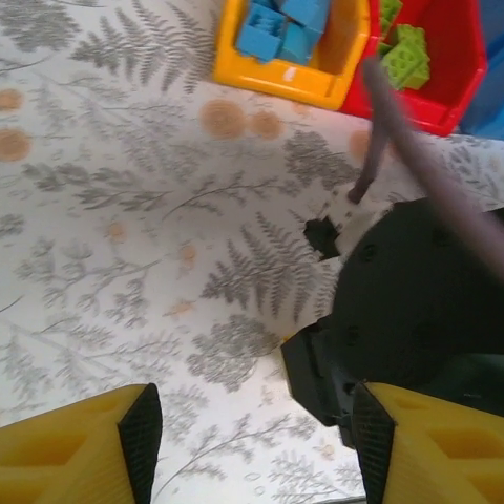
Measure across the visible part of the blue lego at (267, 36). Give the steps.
Physical size: about 3.3 cm
Endpoints: (243, 26), (282, 42)
Size in pixels = sqrt((282 - 243)^2 + (42 - 26)^2) = 42 px
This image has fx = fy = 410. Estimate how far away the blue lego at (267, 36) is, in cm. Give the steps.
Distance from the camera = focal length * physical size / size in pixels = 410 * 3.3 / 42 = 32.2 cm
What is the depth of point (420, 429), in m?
0.07
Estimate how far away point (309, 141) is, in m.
0.39
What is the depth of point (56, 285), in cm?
29.8
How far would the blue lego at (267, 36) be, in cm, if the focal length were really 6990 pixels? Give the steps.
Distance from the camera = focal length * physical size / size in pixels = 6990 * 3.3 / 42 = 549.2 cm
